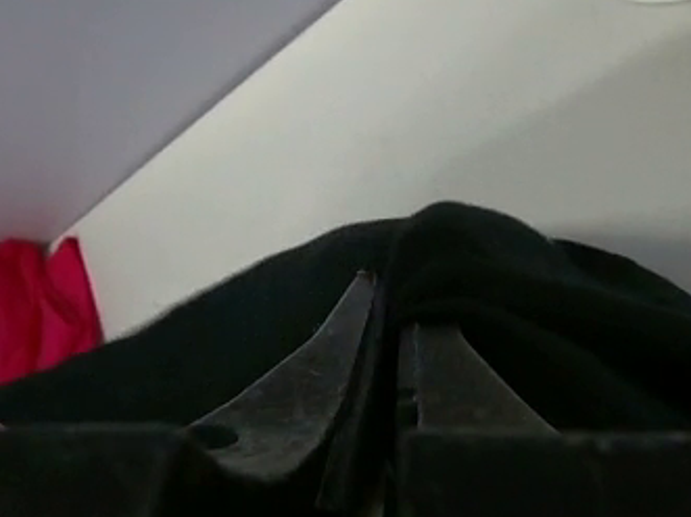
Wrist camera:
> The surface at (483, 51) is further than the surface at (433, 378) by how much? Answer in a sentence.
The additional distance from the camera to the surface at (483, 51), beyond the surface at (433, 378), is 19.6 inches.
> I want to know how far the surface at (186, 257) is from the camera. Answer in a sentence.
The distance from the camera to the surface at (186, 257) is 32.4 inches.
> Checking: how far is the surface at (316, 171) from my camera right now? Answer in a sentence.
The distance between the lens and the surface at (316, 171) is 27.7 inches.
